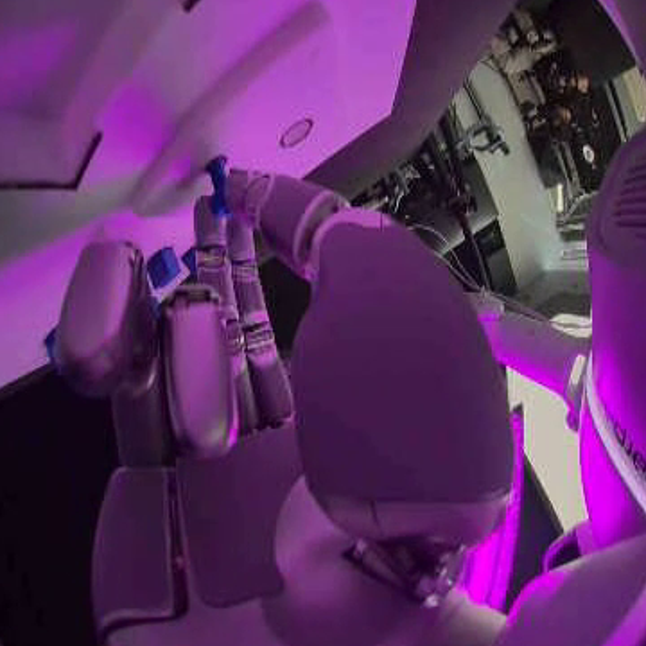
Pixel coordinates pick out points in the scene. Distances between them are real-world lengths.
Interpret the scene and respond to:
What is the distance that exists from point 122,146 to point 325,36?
0.283 ft

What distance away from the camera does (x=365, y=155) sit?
0.29 metres

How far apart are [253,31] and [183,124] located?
0.04 metres

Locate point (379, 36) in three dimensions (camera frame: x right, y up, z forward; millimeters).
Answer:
(32, 113, 84)

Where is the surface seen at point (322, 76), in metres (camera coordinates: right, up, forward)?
(0.002, 0.095, 0.091)

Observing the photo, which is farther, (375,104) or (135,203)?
(375,104)

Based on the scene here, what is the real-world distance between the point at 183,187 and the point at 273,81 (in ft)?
0.20

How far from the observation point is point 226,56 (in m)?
0.05

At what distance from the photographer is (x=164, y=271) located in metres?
0.14

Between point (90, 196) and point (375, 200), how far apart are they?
158.0 centimetres

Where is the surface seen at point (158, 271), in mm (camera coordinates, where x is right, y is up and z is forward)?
(-114, 26, 142)

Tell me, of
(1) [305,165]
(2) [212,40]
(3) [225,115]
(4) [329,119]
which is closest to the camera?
(2) [212,40]

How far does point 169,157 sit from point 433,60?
0.20 metres

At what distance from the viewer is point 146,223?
10.7 centimetres

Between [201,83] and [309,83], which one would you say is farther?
[309,83]

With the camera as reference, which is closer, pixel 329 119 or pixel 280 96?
pixel 280 96

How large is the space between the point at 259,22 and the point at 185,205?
9.4 cm

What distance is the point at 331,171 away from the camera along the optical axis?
10.26 inches

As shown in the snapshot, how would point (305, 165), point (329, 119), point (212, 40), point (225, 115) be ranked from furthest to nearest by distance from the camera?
1. point (305, 165)
2. point (329, 119)
3. point (225, 115)
4. point (212, 40)

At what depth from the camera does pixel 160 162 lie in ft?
0.25

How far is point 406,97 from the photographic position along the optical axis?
0.587 ft

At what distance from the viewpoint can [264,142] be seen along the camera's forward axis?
113mm

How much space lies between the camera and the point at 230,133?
0.288 feet
